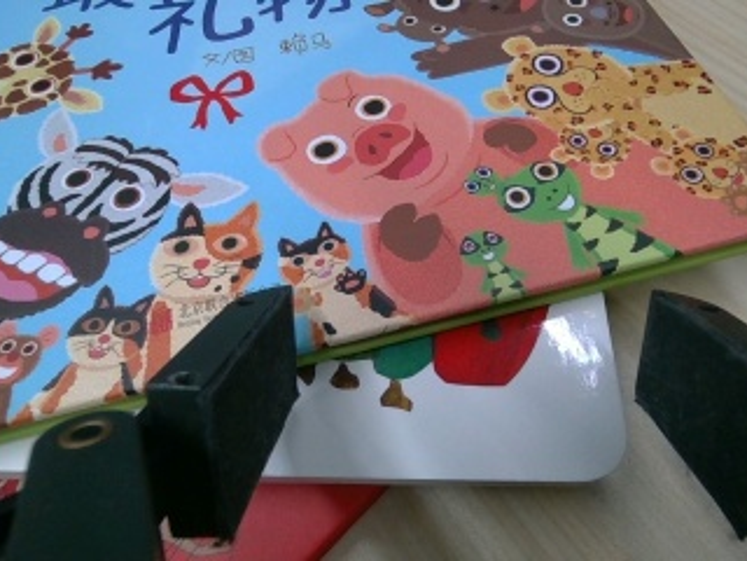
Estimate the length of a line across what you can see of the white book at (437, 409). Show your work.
Physical span ≈ 2.8 cm
Opposite edges: (421, 338), (454, 481)
Span in pixels = sqrt((454 - 421)^2 + (481 - 338)^2) = 147 px
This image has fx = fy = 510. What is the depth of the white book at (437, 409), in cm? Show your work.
Depth = focal length * physical span / span in pixels = 510 * 2.8 / 147 = 9.7 cm
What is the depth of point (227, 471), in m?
0.061
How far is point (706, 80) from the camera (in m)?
0.127
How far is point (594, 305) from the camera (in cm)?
10.1
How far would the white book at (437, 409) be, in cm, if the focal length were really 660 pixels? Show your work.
Depth = focal length * physical span / span in pixels = 660 * 2.8 / 147 = 12.6 cm
